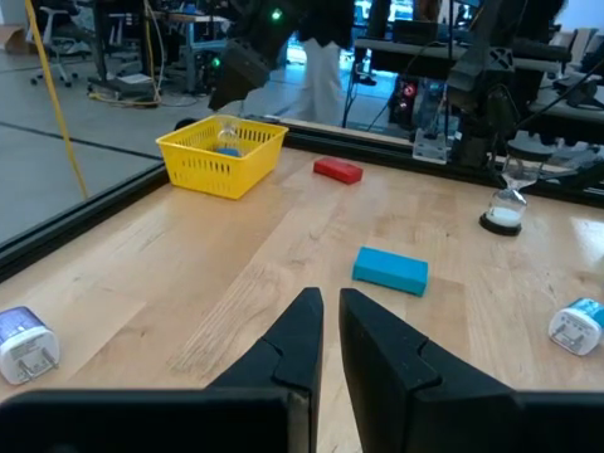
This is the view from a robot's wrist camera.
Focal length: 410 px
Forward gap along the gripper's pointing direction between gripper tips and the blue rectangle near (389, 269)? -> Approximately 8.7 in.
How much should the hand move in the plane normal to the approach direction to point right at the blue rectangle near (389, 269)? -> 2.9 in right, then 3.7 in down.
